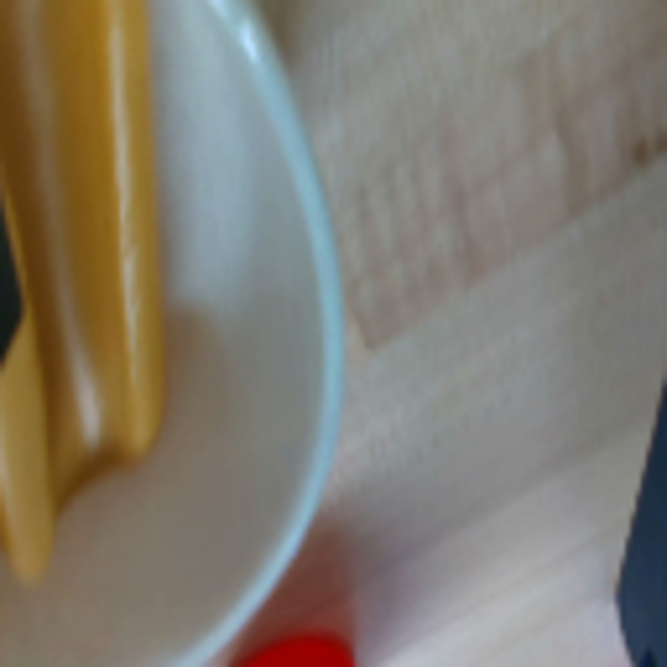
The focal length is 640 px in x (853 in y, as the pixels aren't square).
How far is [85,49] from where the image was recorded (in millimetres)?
93

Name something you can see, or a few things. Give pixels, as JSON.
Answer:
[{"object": "yellow food", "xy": [91, 263]}, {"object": "red cup", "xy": [310, 648]}, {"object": "hot dog bowl", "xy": [184, 497]}]

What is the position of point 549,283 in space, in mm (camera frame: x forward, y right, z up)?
(149, 50, 8)

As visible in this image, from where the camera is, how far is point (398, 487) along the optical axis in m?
0.179

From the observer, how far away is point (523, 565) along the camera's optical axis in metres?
0.215

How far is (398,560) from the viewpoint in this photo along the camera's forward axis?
7.85 inches

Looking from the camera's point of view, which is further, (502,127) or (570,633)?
(570,633)

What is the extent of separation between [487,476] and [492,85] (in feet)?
0.307

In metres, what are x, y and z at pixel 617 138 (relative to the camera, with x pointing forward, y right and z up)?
(0.130, 0.056, 0.029)

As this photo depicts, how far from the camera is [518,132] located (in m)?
0.125

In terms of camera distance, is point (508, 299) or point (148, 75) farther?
point (508, 299)

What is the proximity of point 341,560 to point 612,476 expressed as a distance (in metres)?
0.084

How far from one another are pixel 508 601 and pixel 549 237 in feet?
0.400

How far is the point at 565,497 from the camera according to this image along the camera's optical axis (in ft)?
0.651

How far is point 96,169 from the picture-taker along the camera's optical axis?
10.1cm

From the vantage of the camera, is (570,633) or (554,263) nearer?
(554,263)

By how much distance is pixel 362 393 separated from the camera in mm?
156

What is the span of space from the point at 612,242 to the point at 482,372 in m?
0.037
